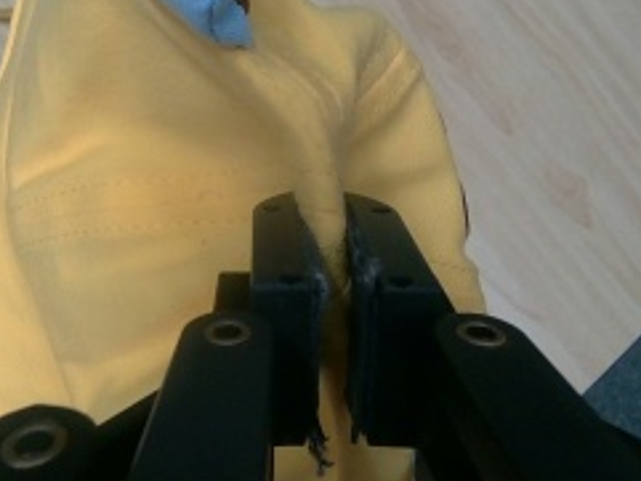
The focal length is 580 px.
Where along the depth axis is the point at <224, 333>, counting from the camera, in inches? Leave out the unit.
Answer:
3.0
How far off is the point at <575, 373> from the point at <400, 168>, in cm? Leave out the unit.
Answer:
21.3
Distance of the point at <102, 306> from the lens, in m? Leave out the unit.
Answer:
0.138
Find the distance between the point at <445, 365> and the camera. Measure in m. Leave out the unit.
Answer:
0.071
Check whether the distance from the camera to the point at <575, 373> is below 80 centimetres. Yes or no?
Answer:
Yes.
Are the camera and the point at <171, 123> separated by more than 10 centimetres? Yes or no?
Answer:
Yes.
